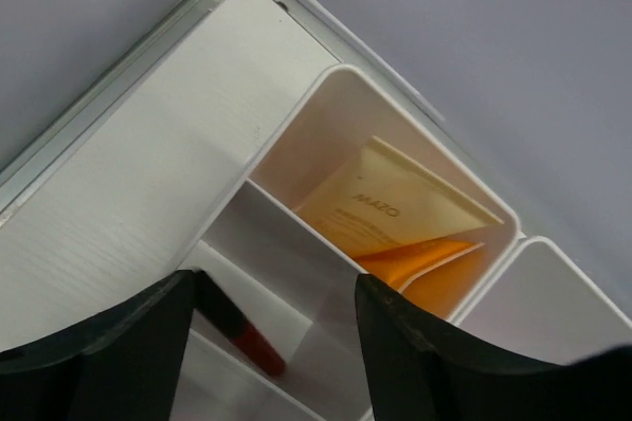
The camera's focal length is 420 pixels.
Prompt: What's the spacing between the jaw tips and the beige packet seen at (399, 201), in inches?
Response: 2.1

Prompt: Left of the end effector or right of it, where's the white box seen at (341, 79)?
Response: right

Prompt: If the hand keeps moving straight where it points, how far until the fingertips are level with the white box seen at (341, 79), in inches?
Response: 1.8

